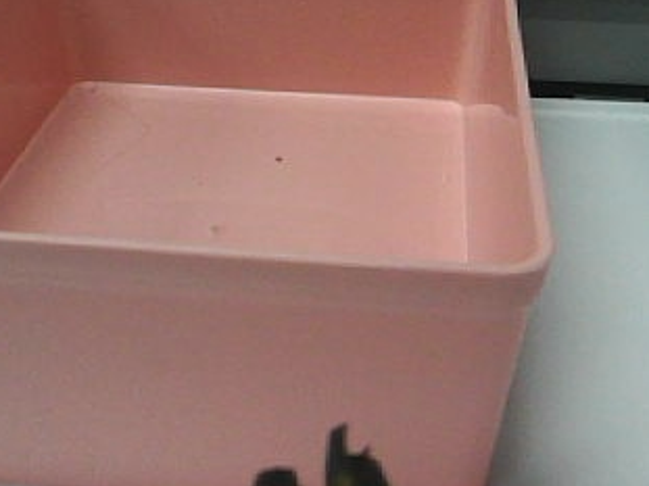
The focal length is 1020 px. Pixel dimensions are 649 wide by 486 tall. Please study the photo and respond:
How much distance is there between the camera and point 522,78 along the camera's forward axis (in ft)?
1.14

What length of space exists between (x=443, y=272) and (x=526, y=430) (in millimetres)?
120

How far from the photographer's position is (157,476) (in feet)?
1.04

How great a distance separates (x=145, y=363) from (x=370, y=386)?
0.06 meters

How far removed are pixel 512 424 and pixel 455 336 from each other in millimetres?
99

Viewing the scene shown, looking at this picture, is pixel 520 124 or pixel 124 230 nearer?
pixel 520 124

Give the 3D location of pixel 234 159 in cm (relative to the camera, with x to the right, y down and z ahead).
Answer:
(-4.4, -4.1, 50.7)

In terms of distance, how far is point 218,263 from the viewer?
10.32 inches

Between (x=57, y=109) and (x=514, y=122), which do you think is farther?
(x=57, y=109)

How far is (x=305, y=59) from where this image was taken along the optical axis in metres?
0.56

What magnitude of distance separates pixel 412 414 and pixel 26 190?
0.26 meters

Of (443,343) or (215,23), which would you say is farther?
(215,23)

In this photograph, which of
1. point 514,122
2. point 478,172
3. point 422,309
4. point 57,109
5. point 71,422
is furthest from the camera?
point 57,109

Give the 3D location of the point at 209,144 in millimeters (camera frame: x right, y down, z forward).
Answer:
(-58, -50, 519)

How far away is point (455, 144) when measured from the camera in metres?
0.52

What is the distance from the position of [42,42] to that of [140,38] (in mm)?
55

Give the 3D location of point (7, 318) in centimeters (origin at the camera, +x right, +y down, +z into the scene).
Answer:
(-8.7, 2.1, 28.0)

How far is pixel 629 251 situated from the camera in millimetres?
450

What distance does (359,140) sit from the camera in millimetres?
526

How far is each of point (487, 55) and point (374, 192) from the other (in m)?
0.08

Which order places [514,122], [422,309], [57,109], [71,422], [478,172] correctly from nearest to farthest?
[422,309], [71,422], [514,122], [478,172], [57,109]

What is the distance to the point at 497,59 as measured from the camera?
1.395 ft

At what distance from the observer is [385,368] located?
28.0 centimetres
